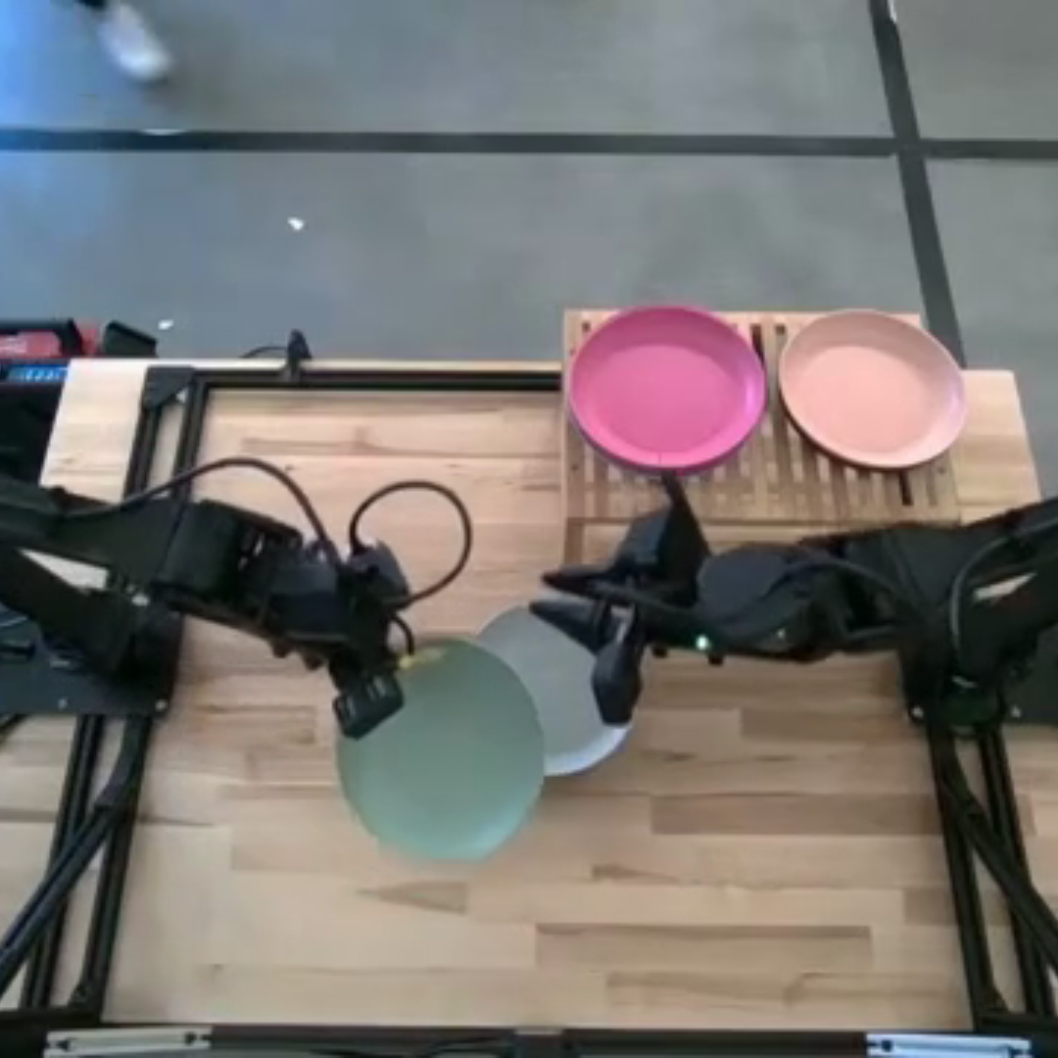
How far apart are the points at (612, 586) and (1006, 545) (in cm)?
27.1
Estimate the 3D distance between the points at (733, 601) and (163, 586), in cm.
37.2
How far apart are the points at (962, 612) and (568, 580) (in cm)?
42.8
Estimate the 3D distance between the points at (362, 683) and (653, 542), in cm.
27.4
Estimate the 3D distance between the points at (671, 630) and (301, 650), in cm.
29.3
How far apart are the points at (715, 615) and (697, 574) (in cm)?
3.2
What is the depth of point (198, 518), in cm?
64.3
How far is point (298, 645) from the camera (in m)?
0.73
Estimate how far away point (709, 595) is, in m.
0.65
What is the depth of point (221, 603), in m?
0.65
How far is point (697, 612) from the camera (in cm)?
63.7
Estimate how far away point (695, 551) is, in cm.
65.0
